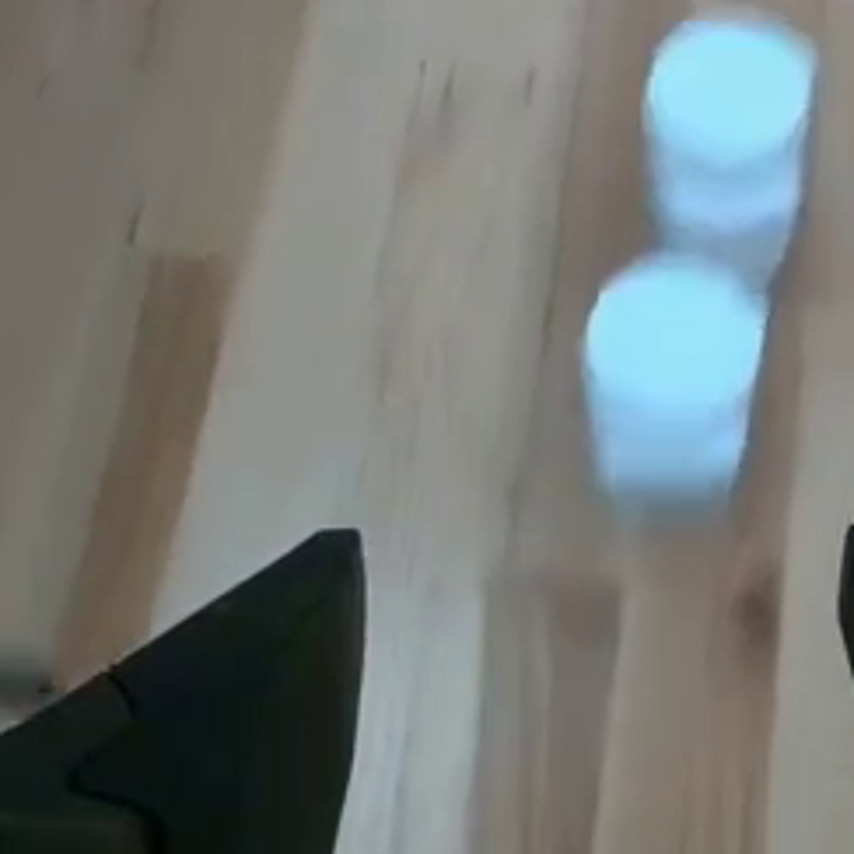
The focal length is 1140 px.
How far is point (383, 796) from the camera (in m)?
0.30
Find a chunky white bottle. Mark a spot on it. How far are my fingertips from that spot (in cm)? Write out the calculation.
Where the fingertips would meet: pixel (603, 581), depth ≈ 11.0 cm
Chunky white bottle: pixel (733, 71), depth ≈ 27.0 cm
Forward = object depth - fingertip depth = 27.0 - 11.0 = 16.0 cm
Right of the fingertips ≈ 4.6 cm
Down from the fingertips ≈ -9.3 cm
Straight-line distance = √(forward² + right² + down²) = √(16.0² + 4.6² + (-9.3)²) = 19.1 cm
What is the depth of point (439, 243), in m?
0.35
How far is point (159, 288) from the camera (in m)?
0.36
